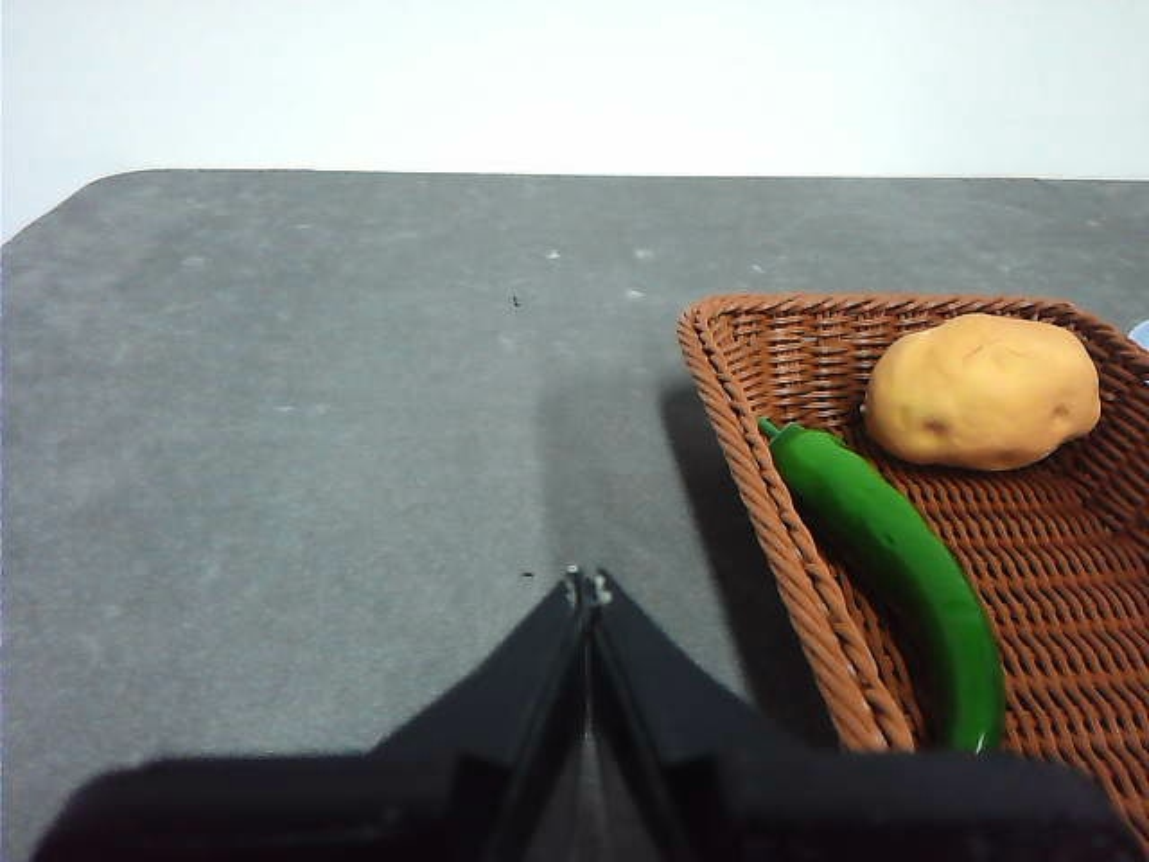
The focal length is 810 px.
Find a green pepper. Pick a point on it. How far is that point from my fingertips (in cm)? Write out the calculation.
Where the fingertips would meet: at (594, 628), depth ~ 12.3 cm
Green pepper: at (889, 566), depth ~ 26.6 cm
Ahead = object depth - fingertip depth = 26.6 - 12.3 = 14.3 cm
Right of the fingertips ~ 9.7 cm
Down from the fingertips ~ 1.4 cm
Total distance = sqrt(ahead**2 + right**2 + down**2) = sqrt(14.3**2 + 9.7**2 + 1.4**2) = 17.3 cm
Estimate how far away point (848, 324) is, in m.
0.376
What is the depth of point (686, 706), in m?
0.086
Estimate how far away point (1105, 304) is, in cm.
54.2
